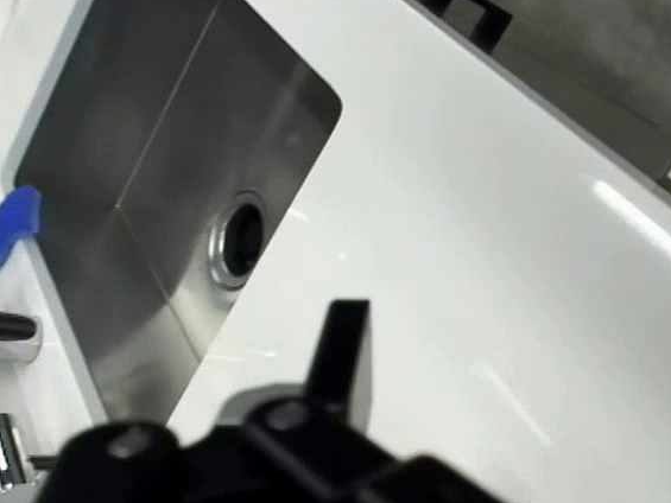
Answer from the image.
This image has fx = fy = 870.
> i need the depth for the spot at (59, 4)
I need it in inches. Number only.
44.4
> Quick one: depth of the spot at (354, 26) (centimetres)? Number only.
66.8
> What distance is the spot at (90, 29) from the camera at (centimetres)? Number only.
111.6
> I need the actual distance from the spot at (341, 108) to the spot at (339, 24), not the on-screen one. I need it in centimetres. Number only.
7.2
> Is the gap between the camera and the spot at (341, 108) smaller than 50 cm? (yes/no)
No
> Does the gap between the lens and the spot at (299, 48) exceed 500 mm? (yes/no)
Yes
